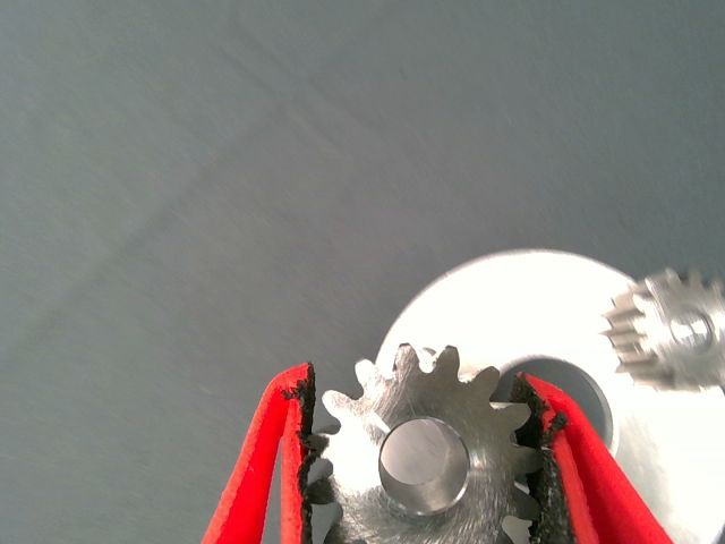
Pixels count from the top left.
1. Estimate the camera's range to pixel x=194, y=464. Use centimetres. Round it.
17 centimetres
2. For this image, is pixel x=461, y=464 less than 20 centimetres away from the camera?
yes
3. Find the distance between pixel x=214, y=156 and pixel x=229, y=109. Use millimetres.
26 millimetres
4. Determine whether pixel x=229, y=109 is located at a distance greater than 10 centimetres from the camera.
yes
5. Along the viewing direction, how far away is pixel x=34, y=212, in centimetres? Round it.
20 centimetres
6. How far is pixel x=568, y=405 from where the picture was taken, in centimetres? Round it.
8 centimetres
